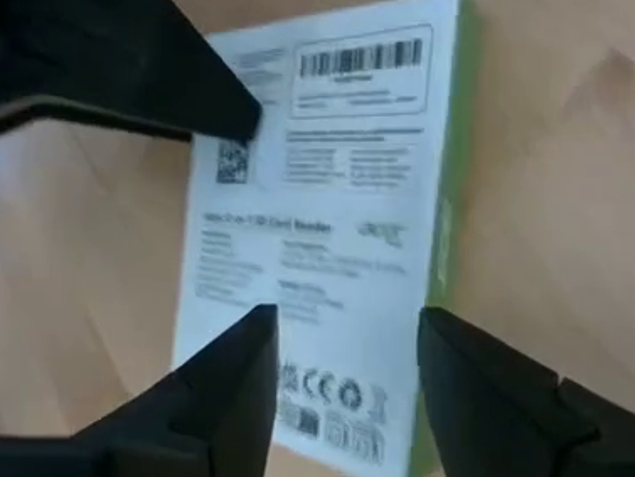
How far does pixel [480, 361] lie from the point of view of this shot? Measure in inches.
3.2 in
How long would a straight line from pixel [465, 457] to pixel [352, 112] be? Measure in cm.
8.5 cm
